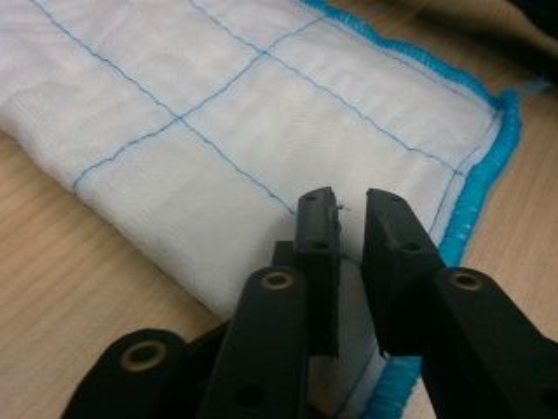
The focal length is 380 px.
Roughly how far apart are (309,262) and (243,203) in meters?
0.053

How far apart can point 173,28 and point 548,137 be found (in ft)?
0.556

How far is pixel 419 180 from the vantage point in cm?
13.5

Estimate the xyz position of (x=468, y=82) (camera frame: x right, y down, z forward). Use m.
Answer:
(0.087, -0.058, 0.166)

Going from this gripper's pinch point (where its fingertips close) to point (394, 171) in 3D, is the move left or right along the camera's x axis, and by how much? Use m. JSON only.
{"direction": "right", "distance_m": 0.023}

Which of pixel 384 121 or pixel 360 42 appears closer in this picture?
pixel 384 121

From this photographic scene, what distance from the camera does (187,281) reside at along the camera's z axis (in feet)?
0.355

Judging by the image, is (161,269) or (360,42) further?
(360,42)

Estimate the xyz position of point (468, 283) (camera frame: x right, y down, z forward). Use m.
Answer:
(0.034, 0.013, 0.065)

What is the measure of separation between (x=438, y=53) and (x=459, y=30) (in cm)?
2.7

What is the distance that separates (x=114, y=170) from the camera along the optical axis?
12.3cm

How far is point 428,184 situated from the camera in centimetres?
13.4

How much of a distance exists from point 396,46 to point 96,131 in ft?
0.438

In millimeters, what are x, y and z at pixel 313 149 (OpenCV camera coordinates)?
(13, -22, 136)

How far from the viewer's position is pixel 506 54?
0.607ft

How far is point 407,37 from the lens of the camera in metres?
0.182

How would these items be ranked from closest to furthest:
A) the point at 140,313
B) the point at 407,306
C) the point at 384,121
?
the point at 407,306 < the point at 140,313 < the point at 384,121

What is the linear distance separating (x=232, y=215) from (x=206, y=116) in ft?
0.138

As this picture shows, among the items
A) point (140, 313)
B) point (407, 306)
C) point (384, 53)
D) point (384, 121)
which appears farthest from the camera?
point (384, 53)

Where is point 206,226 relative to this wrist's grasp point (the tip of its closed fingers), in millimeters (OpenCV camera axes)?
(-42, -3, 4)

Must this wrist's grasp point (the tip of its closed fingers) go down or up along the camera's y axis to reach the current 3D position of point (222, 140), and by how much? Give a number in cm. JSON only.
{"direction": "up", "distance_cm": 3.1}

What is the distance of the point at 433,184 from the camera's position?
0.135m

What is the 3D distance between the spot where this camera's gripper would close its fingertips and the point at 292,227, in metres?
0.017

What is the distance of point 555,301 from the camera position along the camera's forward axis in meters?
0.120

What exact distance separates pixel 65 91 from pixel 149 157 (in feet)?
0.134

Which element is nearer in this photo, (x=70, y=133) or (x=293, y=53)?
(x=70, y=133)

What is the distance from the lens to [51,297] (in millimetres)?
110
